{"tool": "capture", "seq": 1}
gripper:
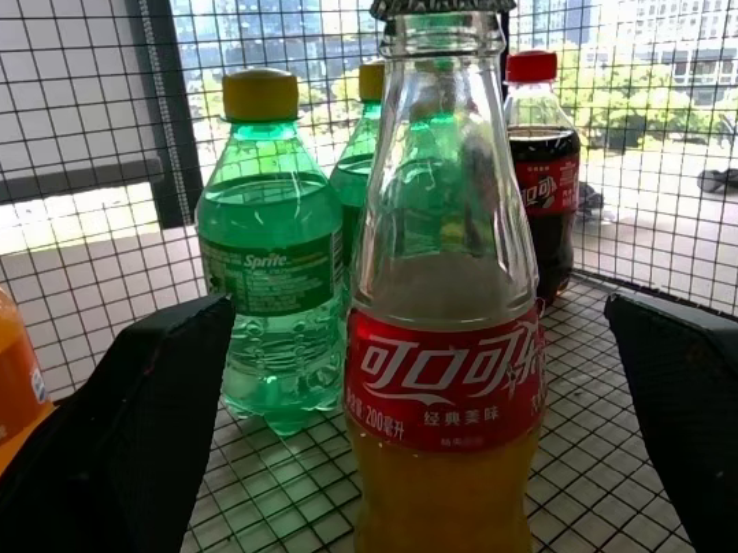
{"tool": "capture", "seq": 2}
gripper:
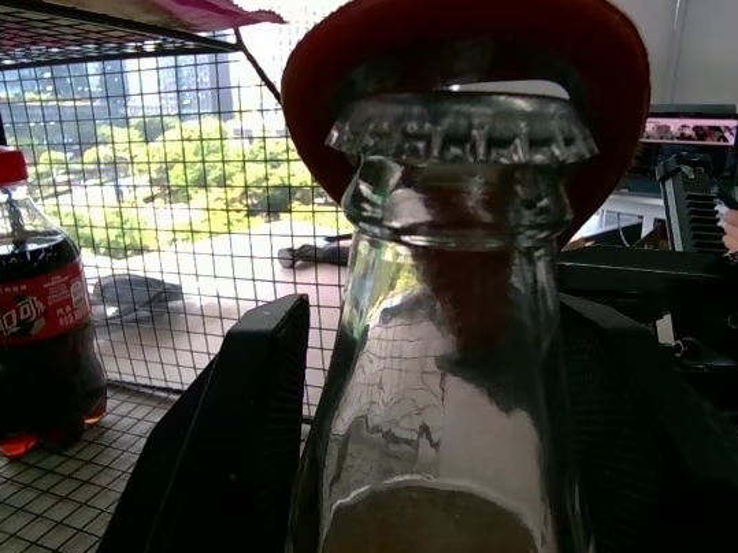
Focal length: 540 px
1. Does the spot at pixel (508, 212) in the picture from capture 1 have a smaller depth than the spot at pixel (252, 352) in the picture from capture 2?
no
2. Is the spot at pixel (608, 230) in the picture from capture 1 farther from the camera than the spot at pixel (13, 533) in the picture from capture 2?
yes
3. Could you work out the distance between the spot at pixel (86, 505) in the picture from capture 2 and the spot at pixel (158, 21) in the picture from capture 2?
21.9 centimetres
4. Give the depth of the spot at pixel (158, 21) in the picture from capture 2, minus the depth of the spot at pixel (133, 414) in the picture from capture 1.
15.3 centimetres
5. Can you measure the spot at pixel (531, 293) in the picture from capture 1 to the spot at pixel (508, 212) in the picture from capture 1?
2.2 centimetres
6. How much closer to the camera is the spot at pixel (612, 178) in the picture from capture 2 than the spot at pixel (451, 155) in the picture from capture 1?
4.8 centimetres
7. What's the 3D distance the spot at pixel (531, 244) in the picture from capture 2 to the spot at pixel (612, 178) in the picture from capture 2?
1.8 centimetres
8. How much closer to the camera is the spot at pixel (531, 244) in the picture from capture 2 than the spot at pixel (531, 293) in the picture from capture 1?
6.5 centimetres
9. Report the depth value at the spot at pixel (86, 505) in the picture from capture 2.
25.2 centimetres
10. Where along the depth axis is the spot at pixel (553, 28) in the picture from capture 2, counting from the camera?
6.6 centimetres
